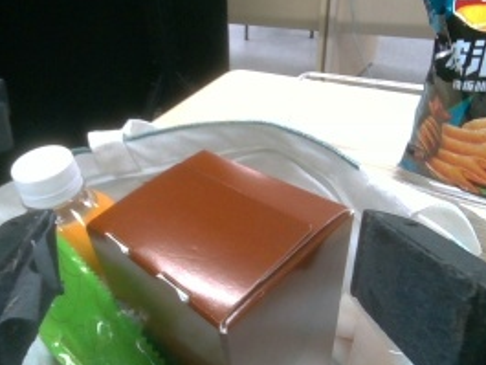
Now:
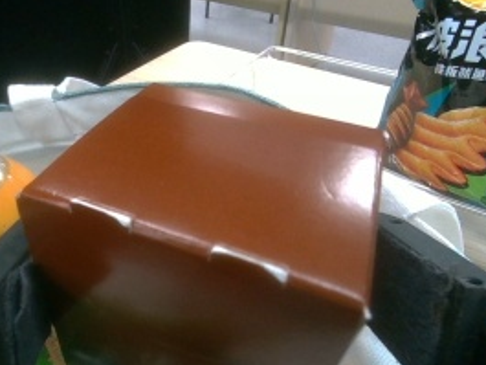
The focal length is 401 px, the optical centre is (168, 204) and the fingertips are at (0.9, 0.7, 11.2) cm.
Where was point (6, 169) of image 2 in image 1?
[94, 199]
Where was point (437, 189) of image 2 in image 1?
[471, 192]
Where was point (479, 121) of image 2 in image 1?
out of view
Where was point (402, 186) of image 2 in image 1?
[407, 191]
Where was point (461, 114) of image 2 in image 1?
[482, 123]
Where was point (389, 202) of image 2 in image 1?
[396, 204]
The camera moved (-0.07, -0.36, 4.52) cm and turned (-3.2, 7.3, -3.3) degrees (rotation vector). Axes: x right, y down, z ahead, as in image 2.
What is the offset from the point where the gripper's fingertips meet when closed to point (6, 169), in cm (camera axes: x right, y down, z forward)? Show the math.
Same point in image 1: (94, 199)
Lens distortion: small
Corrected for the turn = (94, 199) rotated by (3.2, -7.3, 3.3) degrees = (40, 170)
Parallax in x = 40 - 6 = 34 px
Pixels from centre = 40 - 168 = -128 px
Depth = (focal length * move right - pixels from centre * move ahead) / parallax = (401 * (-0.07) - (-128) * 4.52) / 34 = (-28.07 - (-578.56)) / 34 = 550.49 / 34 = 16.2 cm
Right of the camera = (x - centre x) * depth / focal length = (6 - 168) * 16.2 / 401 = -6.5 cm
Down from the camera = (y - centre y) * depth / focal length = (169 - 204) * 16.2 / 401 = -1.4 cm
From the fingertips = (right, down, depth) - fingertips = (-6.5, -1.4, 16.2) - (0.9, 0.7, 11.2) = (-7.4, -2.1, 5.0) cm
If I closed now, would that point be between the fingertips? no
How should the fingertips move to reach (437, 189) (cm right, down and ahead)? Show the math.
Same point in image 1: (471, 192)
Lens distortion: small
Corrected for the turn = (471, 192) rotated by (3.2, -7.3, 3.3) degrees = (399, 186)
Parallax in x = 399 - 437 = -38 px
Pixels from centre = 399 - 168 = 231 px
Depth = (focal length * move right - pixels from centre * move ahead) / parallax = (401 * (-0.07) - 231 * 4.52) / (-38) = (-28.07 - 1044.12) / (-38) = -1072.19 / (-38) = 28.2 cm
Right of the camera ≈ 19.1 cm
Down from the camera ≈ -1.0 cm
From the fingertips = (right, down, depth) - fingertips = (19.1, -1.0, 28.2) - (0.9, 0.7, 11.2) = (18.2, -1.7, 17.0) cm
If I closed now, would that point be between the fingertips? no
